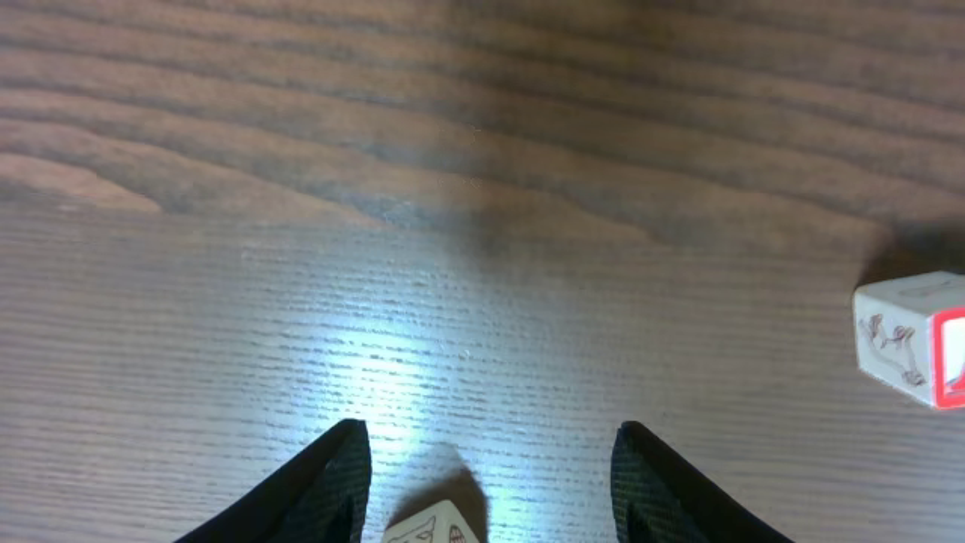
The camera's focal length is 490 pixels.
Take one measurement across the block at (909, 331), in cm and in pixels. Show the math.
Actual span ≈ 3.7 cm
Edge pixels: (909, 278), (909, 394)
Span in pixels = 394 - 278 = 116 px
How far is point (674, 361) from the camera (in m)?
0.168
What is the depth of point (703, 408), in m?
0.171
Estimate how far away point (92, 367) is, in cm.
17.1
